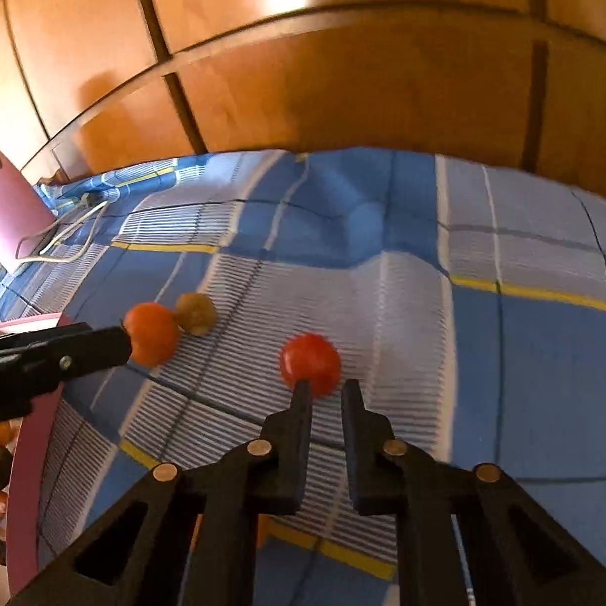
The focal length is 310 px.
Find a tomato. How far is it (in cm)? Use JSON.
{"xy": [310, 363], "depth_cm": 12.8}
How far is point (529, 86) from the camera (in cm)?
17.3
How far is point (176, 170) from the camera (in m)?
0.343
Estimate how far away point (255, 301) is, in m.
0.189
